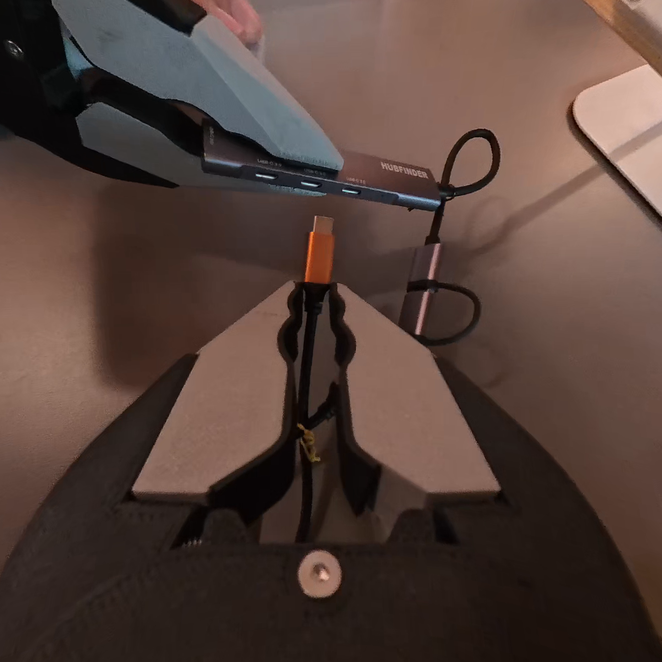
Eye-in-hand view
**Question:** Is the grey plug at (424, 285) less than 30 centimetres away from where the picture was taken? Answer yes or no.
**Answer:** Yes.

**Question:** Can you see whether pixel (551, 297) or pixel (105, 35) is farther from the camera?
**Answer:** pixel (551, 297)

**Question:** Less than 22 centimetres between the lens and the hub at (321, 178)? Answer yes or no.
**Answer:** Yes.

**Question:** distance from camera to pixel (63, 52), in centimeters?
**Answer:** 13

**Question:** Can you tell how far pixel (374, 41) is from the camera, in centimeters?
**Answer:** 27

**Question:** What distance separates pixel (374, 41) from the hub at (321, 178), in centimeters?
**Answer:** 20

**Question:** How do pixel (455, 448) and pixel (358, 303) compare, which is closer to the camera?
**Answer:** pixel (455, 448)

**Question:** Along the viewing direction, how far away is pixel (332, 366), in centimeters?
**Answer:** 19

